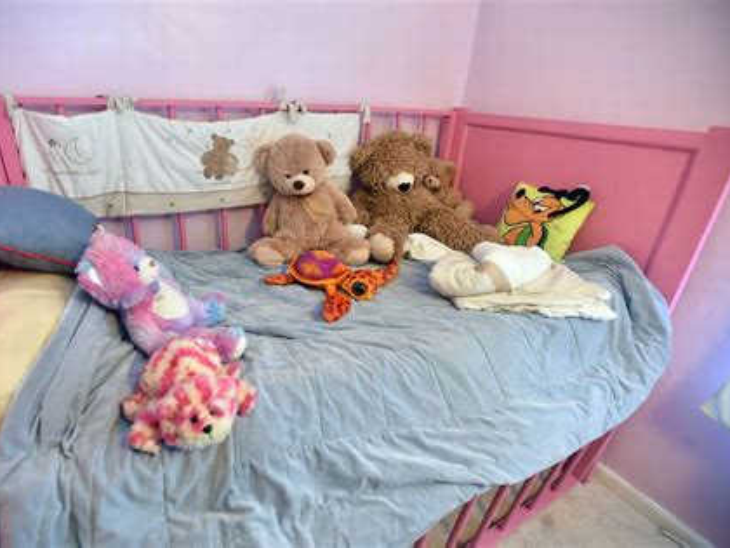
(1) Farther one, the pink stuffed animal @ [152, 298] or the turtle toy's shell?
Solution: The turtle toy's shell
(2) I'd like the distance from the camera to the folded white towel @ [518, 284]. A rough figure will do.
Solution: 1.2 meters
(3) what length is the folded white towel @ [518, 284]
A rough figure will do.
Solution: 0.5 meters
